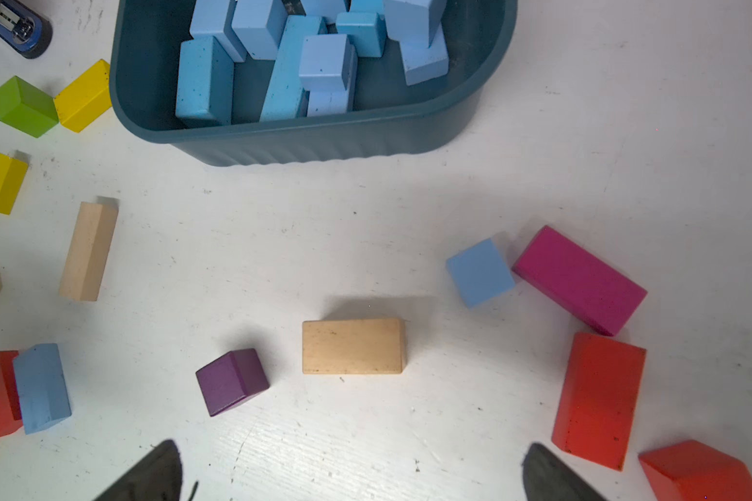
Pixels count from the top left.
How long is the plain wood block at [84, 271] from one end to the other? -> 7.5 cm
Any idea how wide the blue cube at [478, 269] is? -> 3.0 cm
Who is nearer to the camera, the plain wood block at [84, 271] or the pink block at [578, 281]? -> the pink block
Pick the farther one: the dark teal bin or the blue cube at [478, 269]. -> the blue cube
